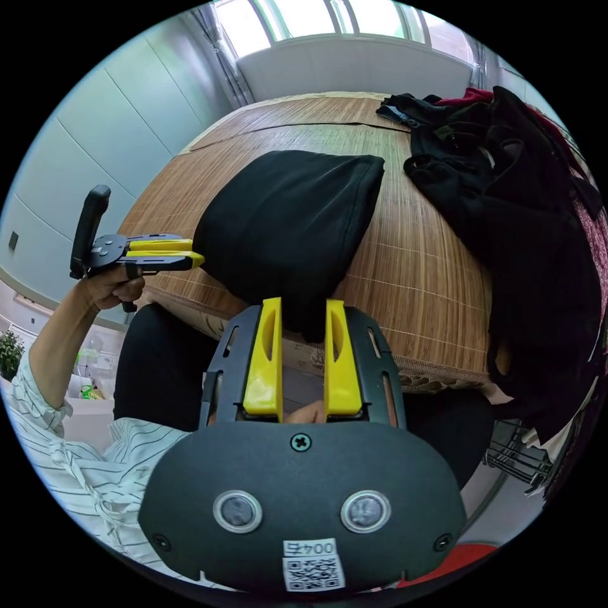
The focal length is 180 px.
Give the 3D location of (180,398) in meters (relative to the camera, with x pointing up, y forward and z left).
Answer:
(-0.226, 0.341, 0.307)

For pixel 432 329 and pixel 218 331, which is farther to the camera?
pixel 218 331

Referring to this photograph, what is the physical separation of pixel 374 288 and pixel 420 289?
8.7 centimetres

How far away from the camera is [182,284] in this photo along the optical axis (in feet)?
1.27

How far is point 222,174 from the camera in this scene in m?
0.53

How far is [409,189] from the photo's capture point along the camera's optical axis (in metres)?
0.36

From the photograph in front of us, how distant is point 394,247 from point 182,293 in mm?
497

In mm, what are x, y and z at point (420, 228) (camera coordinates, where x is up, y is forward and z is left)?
(174, 319, -255)

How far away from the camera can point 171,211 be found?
53.4 centimetres

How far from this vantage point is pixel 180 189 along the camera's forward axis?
1.924 ft

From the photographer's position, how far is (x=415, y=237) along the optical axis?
31.4 centimetres

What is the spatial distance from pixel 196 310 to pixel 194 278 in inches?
3.12

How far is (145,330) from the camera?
1.220ft

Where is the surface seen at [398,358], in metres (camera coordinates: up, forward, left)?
(-0.082, 0.257, -0.151)

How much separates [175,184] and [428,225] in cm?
108.1

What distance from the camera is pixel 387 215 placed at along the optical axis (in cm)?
34.4

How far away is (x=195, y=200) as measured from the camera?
0.51m

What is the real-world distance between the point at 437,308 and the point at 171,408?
1.985 feet

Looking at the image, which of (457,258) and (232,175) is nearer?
(457,258)

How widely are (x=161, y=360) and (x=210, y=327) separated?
170 millimetres
